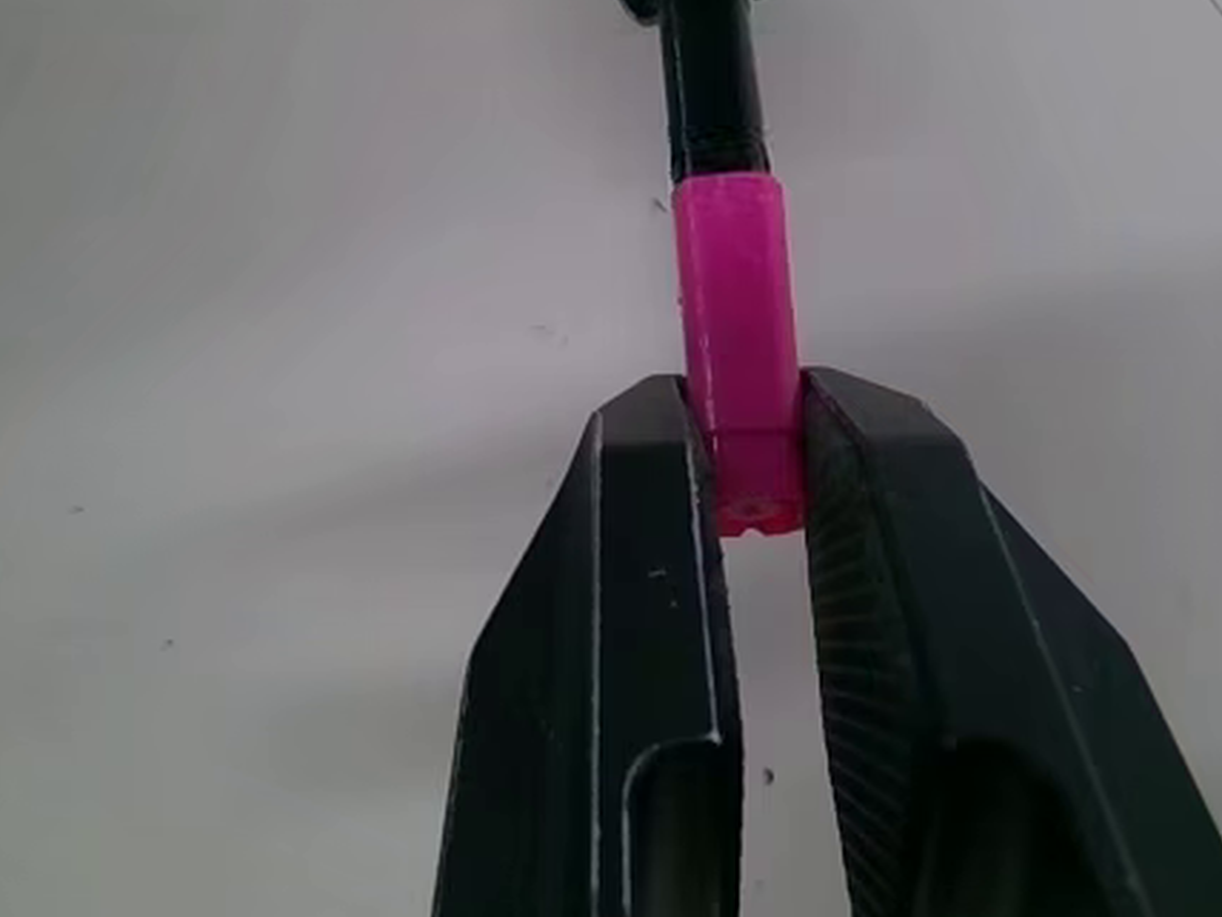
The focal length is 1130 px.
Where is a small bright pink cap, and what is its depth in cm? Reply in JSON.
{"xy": [729, 318], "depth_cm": 9.9}
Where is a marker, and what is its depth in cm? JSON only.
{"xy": [706, 104], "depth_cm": 10.6}
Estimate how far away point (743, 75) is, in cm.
10.7
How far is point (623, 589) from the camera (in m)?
0.066
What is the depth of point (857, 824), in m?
0.074
